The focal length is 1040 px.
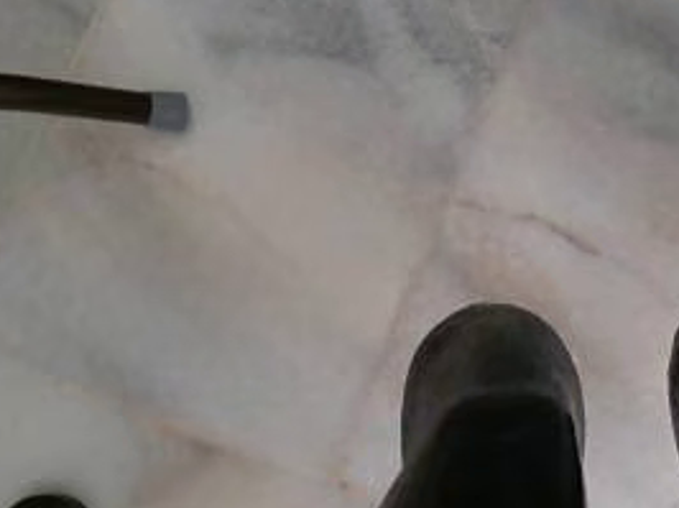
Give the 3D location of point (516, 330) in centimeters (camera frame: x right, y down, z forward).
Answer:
(1.6, 0.7, 9.0)

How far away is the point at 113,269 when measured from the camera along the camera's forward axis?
2.270ft

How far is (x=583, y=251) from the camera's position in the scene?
2.135 feet

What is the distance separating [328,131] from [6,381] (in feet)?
0.848

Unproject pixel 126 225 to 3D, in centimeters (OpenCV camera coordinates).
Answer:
(-13.3, -1.7, 69.6)

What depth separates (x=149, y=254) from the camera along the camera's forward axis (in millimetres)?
691

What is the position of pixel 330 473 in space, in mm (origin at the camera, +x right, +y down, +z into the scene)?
(-4, 138, 647)

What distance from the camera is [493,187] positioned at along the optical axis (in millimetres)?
666

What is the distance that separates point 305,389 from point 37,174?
8.89 inches

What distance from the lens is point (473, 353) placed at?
8.4cm

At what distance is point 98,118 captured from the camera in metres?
0.692

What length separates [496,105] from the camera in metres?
0.677

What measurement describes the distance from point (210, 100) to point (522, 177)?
0.691 feet

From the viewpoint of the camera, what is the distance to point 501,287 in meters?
0.653

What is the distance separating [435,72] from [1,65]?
0.951 feet

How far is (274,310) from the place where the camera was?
0.672m

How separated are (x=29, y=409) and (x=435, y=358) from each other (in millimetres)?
632
